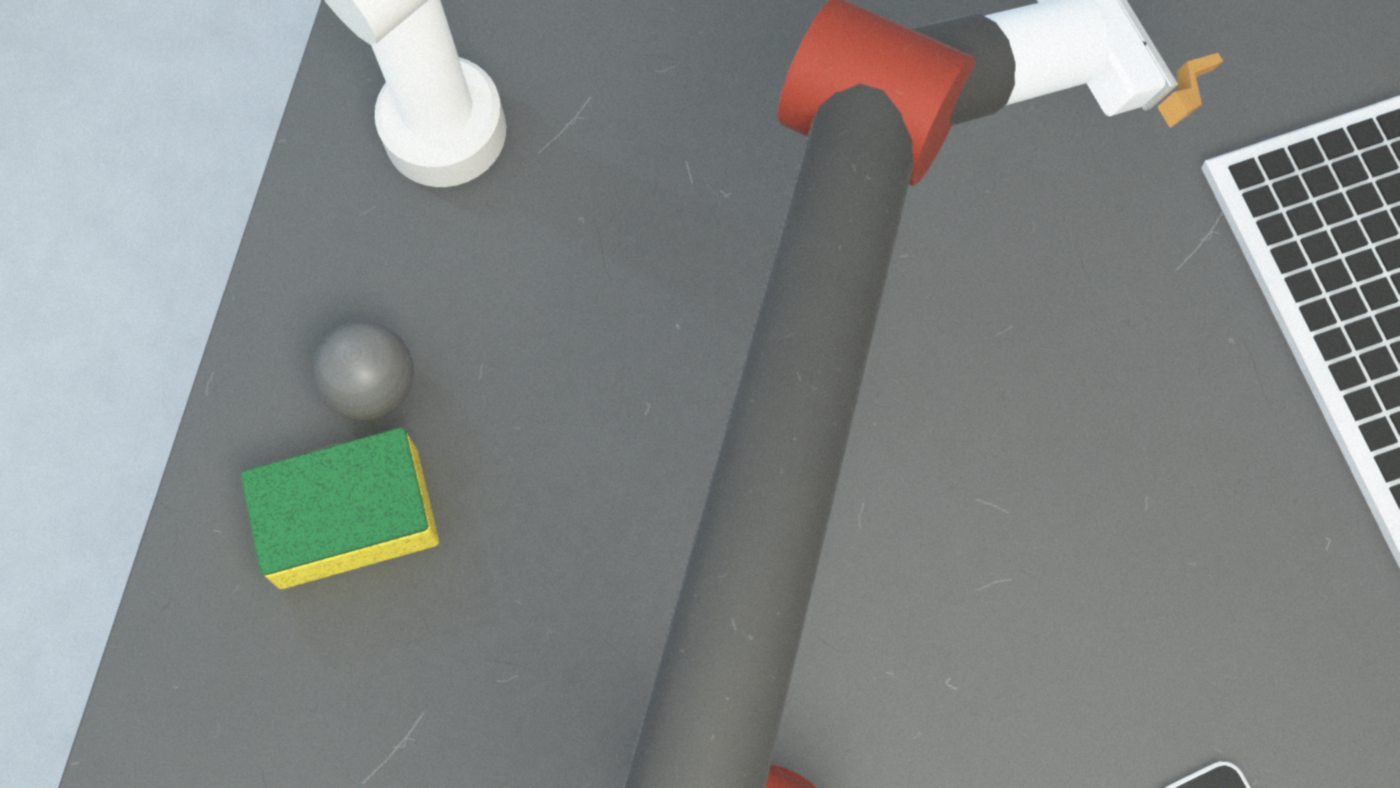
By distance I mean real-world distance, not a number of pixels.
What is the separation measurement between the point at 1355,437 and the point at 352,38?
64.5 cm

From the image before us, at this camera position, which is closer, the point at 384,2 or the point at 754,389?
the point at 754,389

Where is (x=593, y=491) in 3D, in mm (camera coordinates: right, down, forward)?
(-60, 55, 1011)

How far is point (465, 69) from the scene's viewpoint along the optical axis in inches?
41.95

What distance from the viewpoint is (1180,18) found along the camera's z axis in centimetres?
109.9

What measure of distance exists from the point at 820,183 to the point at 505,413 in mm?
300

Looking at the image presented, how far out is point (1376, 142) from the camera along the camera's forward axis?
3.434 ft

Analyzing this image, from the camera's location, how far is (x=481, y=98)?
105.9 cm

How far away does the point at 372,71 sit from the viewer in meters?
1.108

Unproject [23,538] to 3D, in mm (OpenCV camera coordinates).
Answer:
(-739, 158, 1943)

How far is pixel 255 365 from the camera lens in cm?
104.4

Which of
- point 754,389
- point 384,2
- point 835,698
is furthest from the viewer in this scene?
point 835,698

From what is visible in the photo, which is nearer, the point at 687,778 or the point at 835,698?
the point at 687,778

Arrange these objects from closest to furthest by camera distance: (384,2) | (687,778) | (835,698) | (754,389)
(687,778) < (754,389) < (384,2) < (835,698)

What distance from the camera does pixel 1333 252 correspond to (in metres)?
1.024

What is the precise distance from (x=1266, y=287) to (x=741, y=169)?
1.032 ft

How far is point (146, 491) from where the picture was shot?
77.00 inches

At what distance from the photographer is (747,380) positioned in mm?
753

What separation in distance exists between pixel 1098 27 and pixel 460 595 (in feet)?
1.509

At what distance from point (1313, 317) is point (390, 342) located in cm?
52.2

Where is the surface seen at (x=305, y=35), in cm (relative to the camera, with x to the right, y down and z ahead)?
(-47.5, -43.2, 214.3)

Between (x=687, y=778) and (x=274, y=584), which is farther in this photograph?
(x=274, y=584)

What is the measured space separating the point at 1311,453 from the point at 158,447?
1355 mm
